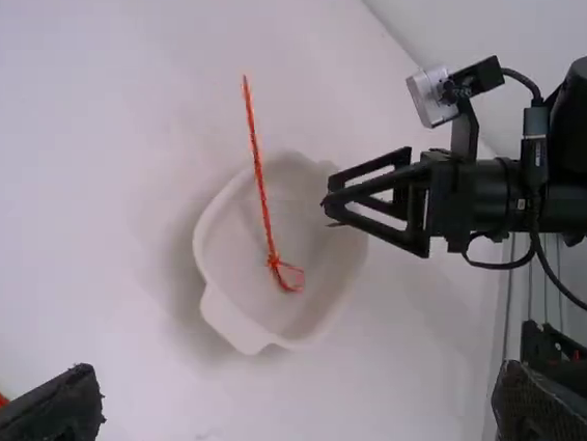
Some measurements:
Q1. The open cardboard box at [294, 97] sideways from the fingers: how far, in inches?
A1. not in view

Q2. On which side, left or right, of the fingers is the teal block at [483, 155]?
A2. teal block not visible

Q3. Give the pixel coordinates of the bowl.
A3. [230, 327]

